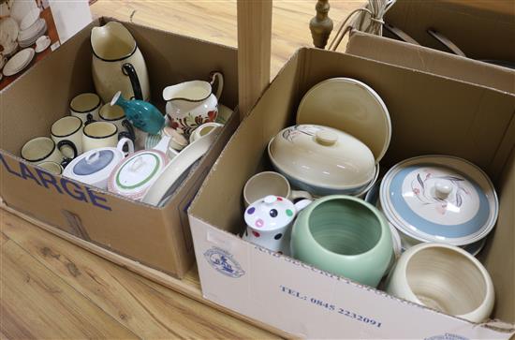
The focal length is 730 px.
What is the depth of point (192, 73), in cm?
161.0
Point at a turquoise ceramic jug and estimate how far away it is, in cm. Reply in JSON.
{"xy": [344, 239], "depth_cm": 129.8}
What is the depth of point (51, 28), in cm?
180.1
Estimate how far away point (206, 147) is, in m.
1.343
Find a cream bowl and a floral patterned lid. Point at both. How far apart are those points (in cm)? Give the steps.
Cream bowl: at (444, 281), depth ≈ 125.6 cm
Floral patterned lid: at (439, 199), depth ≈ 133.3 cm
Offset in the image plane ≈ 13.8 cm
Depth offset = 133.3 - 125.6 = 7.7 cm
Total distance = sqrt(offset in the image plane^2 + depth offset^2) = sqrt(13.8^2 + 7.7^2) = 15.8 cm
